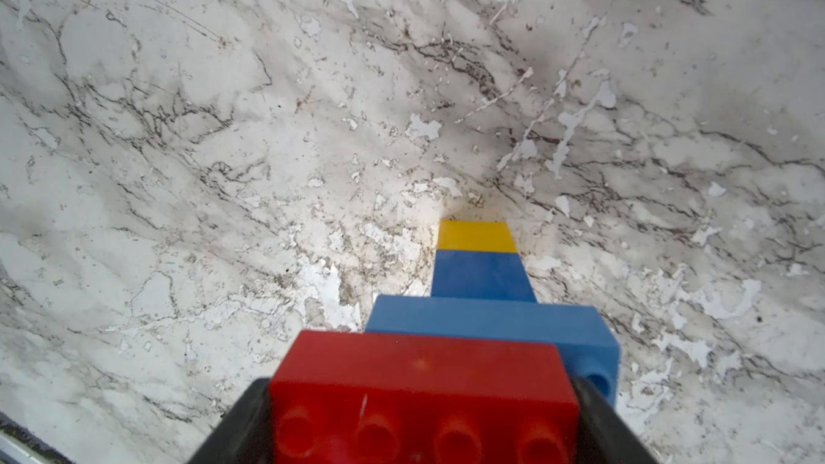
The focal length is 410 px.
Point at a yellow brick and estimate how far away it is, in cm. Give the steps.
Location: (461, 237)
Edge pixels: (438, 235), (512, 238)
Size in the image = sqrt((512 - 438)^2 + (238 - 235)^2) = 74 px
Actual size ≈ 3.1 cm
Distance from the camera = focal length * actual size / size in the image = 410 * 3.1 / 74 = 17.2 cm
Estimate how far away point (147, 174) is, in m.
0.210
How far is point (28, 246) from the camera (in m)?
0.225
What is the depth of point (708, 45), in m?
0.172
